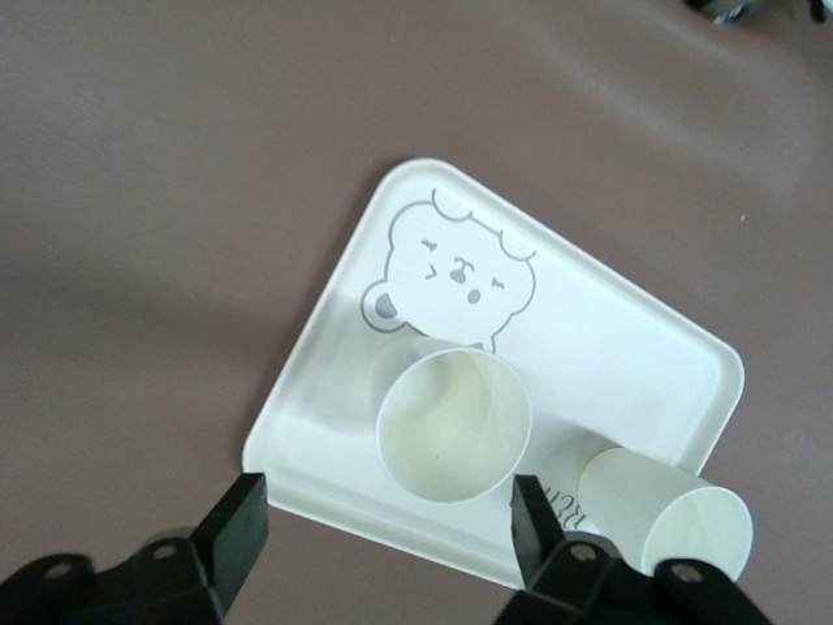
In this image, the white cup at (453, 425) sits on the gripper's right.
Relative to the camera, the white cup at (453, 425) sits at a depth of 306 millimetres.
